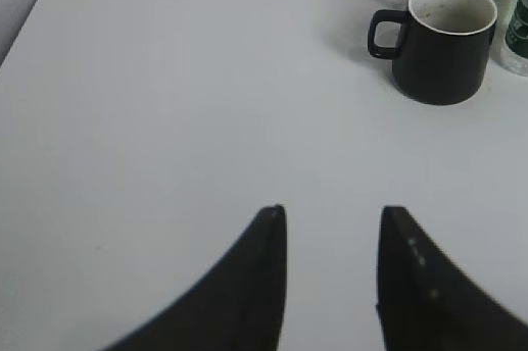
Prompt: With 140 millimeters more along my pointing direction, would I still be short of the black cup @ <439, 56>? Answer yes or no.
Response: Yes.

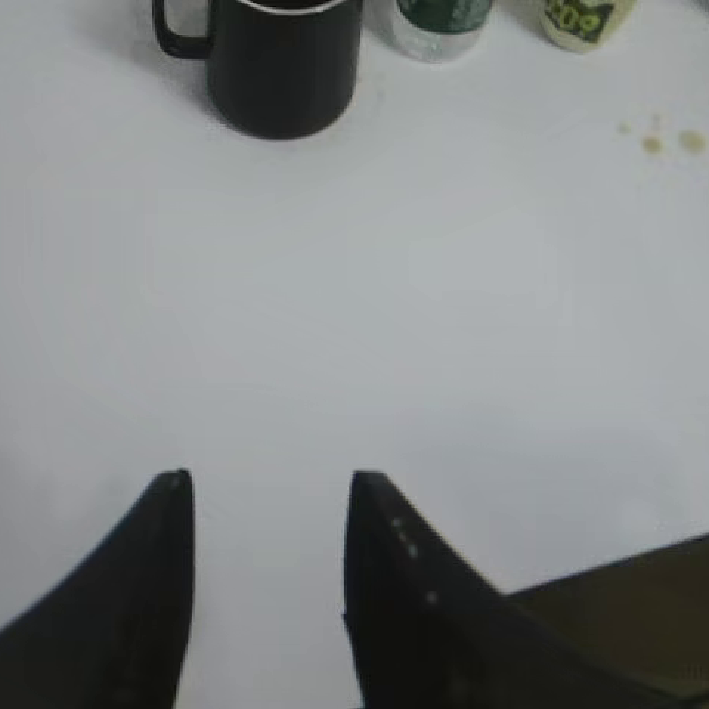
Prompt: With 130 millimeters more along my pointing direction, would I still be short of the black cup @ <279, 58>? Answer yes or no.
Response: Yes.

